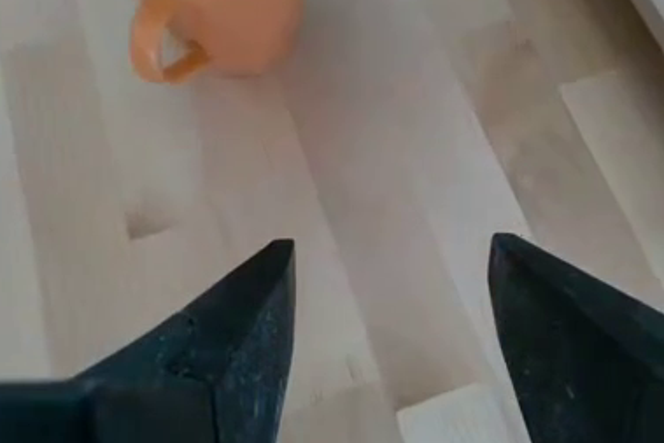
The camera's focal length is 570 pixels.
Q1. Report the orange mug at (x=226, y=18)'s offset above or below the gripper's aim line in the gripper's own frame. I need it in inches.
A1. The gripper should go 1.3 inches up.

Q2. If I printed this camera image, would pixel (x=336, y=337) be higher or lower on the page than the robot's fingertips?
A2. In the camera image, pixel (x=336, y=337) appears lower than the robot's fingertips.

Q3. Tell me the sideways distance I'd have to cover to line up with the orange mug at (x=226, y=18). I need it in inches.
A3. About 2.3 inches left.

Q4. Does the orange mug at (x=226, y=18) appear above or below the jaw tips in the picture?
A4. In the picture, the orange mug at (x=226, y=18) is above the jaw tips.

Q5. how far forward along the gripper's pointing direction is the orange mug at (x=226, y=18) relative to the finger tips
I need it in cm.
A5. About 16.3 centimetres.

